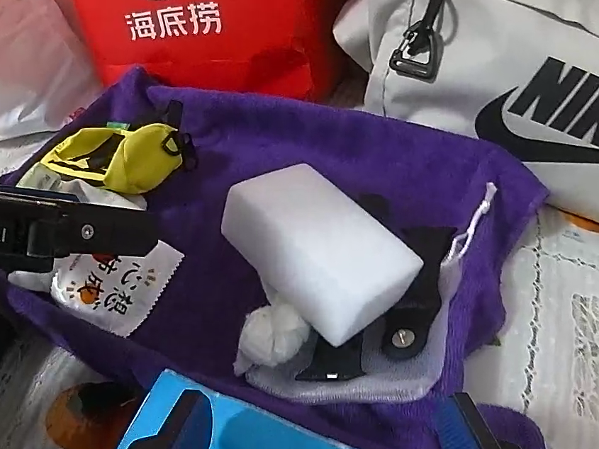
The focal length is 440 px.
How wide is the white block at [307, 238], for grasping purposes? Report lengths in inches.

2

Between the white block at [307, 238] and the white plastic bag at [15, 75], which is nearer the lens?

white block

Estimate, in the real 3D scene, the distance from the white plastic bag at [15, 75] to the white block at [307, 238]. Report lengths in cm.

36

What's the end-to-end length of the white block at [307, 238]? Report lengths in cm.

9

